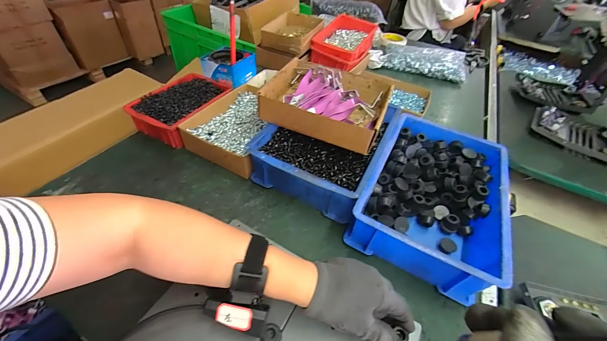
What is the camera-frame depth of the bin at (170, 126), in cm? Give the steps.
Edge pixels: (141, 131), (231, 86)
True span across the line of sight ≈ 22.1 cm
Span in pixels = √((231 − 141)² + (131 − 86)²) = 101 px
Focal length ≈ 260 px
Depth = focal length × true span / span in pixels = 260 × 22.1 / 101 = 56.9 cm
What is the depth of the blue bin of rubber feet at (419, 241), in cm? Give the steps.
Edge pixels: (352, 211), (512, 285)
True span across the line of sight ≈ 30.4 cm
Span in pixels = √((512 − 352)² + (285 − 211)²) = 176 px
Depth = focal length × true span / span in pixels = 260 × 30.4 / 176 = 44.9 cm
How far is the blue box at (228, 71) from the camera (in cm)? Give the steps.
Edge pixels: (201, 67), (256, 67)
True span across the line of sight ≈ 13.5 cm
Span in pixels = 256 − 201 = 55 px
Depth = focal length × true span / span in pixels = 260 × 13.5 / 55 = 63.8 cm
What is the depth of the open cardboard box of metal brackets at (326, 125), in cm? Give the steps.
Edge pixels: (265, 83), (381, 123)
True span across the line of sight ≈ 23.4 cm
Span in pixels = √((381 − 265)² + (123 − 83)²) = 123 px
Depth = focal length × true span / span in pixels = 260 × 23.4 / 123 = 49.5 cm
